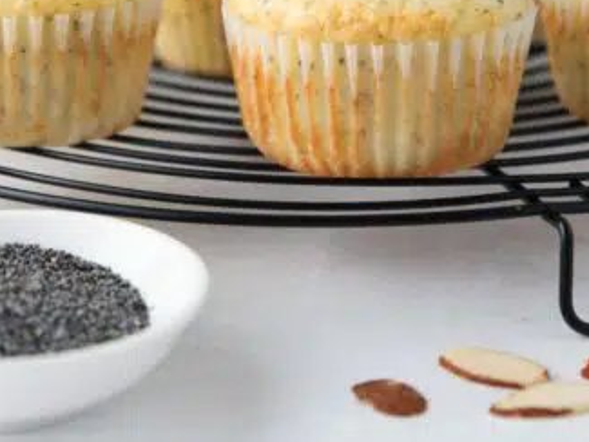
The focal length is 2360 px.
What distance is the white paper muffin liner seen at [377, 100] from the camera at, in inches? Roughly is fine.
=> 21 in from the camera.
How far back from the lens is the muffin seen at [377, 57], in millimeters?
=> 533 mm.
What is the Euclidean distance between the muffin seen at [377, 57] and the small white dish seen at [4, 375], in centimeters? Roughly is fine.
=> They're about 13 cm apart.
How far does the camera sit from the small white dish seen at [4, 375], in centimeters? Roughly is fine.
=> It's roughly 45 cm from the lens.
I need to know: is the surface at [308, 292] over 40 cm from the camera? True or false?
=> true
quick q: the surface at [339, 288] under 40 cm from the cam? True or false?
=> false
